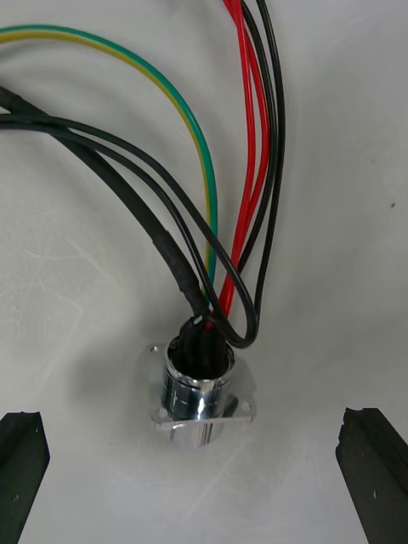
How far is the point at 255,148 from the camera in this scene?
11.0cm

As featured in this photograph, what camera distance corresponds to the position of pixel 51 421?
12.1 cm

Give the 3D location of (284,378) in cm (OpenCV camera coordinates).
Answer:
(3.2, 4.2, 12.9)

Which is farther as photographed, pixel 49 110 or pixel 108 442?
pixel 108 442

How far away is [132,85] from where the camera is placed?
0.347 ft

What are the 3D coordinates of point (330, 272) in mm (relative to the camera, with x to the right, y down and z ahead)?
(48, 1, 124)

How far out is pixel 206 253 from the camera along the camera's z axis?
113 mm

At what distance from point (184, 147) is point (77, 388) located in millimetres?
94

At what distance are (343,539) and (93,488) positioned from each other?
4.31 inches

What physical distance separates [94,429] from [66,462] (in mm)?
16

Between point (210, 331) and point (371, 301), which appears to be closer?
point (210, 331)

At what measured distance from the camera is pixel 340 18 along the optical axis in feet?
0.35

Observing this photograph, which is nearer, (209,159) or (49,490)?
(209,159)

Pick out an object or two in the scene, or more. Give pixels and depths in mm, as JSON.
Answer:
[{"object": "harness socket", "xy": [201, 389], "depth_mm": 94}]

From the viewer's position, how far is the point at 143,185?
0.364ft

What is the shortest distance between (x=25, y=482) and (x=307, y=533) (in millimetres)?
122

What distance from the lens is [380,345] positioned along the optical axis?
5.10 inches

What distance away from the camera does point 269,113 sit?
10.6 centimetres
